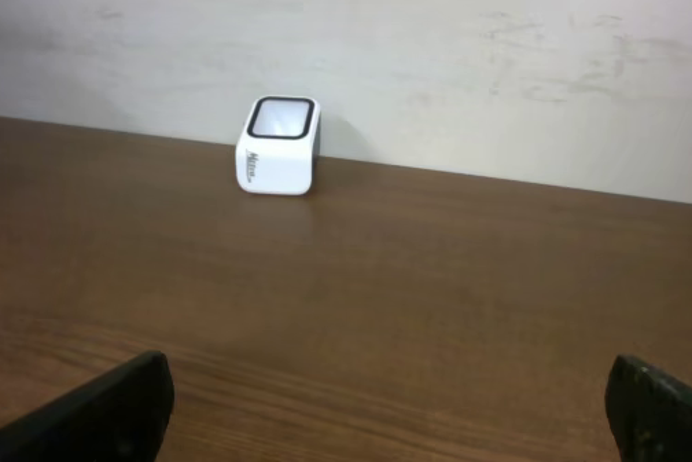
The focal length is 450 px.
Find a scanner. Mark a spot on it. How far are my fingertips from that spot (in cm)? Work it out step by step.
Where the fingertips would meet: at (386, 376), depth ≈ 9.5 cm
Scanner: at (279, 142), depth ≈ 52.5 cm
Ahead = object depth - fingertip depth = 52.5 - 9.5 = 43.0 cm
Right of the fingertips ≈ -12.7 cm
Down from the fingertips ≈ -11.8 cm
Total distance = √(ahead² + right² + down²) = √(43.0² + (-12.7)² + (-11.8)²) = 46.4 cm
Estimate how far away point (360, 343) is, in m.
0.338
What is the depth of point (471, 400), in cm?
29.6
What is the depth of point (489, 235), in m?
0.487
